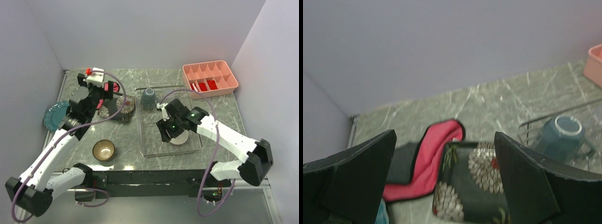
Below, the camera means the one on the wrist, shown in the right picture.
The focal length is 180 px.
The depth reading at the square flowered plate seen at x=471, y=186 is forty-four centimetres.
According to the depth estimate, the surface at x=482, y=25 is fifty-one centimetres from the camera.
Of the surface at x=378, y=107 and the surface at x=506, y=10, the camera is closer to the surface at x=506, y=10.
